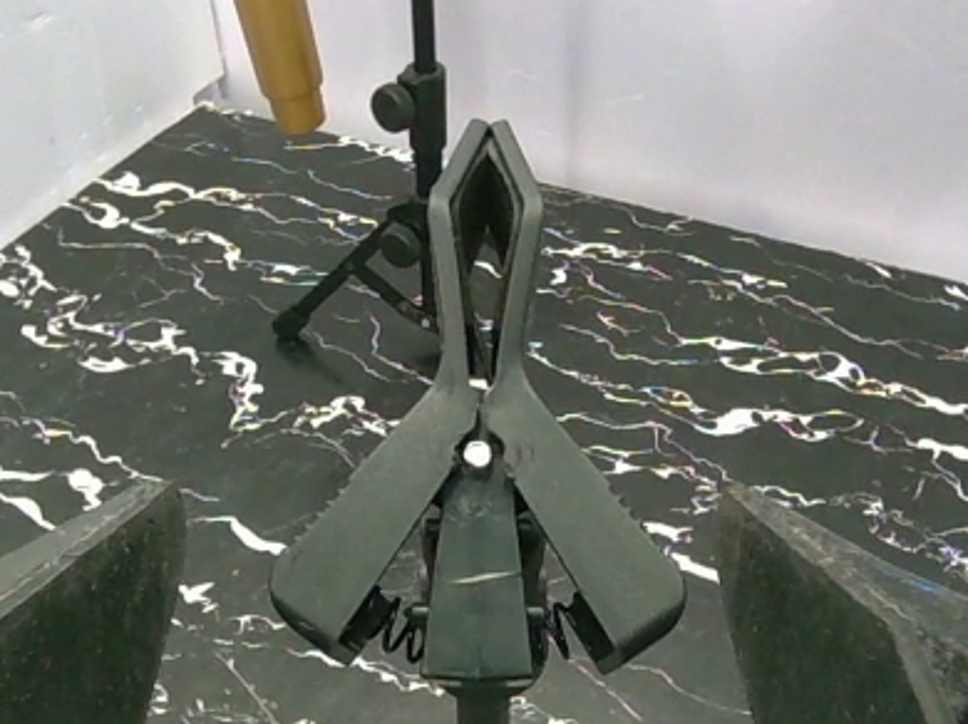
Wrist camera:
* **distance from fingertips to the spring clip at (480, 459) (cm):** 2.6
